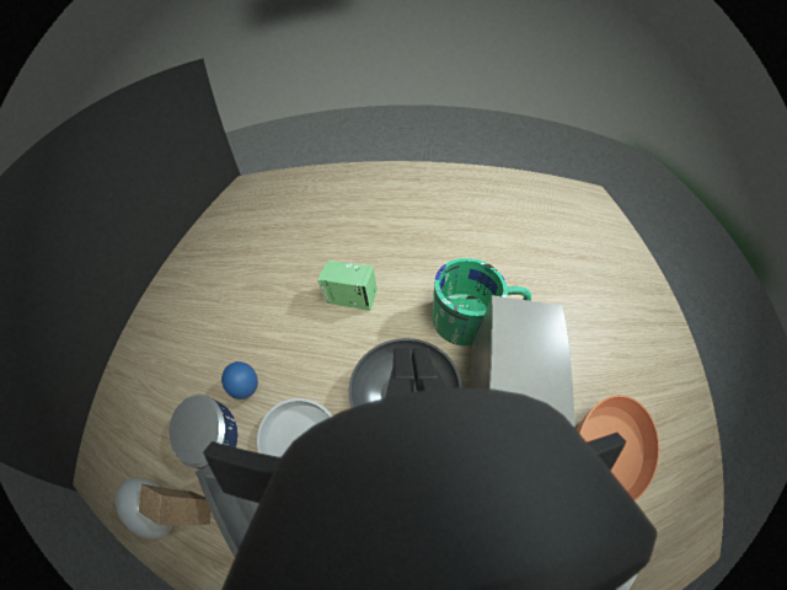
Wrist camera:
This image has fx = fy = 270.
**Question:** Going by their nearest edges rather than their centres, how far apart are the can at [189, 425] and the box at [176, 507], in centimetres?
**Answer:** 3

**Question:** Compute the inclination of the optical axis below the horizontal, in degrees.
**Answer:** 52

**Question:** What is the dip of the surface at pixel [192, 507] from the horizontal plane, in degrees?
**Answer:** 90

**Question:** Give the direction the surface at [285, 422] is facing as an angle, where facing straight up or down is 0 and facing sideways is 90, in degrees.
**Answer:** 0

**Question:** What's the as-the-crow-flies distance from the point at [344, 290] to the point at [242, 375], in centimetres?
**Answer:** 15

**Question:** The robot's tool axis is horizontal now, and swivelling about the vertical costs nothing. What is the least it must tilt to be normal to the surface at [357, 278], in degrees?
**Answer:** 89

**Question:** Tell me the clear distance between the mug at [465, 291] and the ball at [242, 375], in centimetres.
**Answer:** 21

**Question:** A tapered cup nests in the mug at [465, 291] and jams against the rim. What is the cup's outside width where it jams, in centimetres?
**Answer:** 7

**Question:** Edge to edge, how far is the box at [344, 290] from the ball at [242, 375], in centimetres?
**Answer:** 12

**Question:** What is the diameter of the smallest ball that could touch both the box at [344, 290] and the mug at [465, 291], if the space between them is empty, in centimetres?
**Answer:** 7

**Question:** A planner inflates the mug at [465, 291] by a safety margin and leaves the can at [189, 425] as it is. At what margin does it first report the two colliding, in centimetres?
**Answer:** 25

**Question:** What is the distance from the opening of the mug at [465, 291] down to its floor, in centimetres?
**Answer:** 6

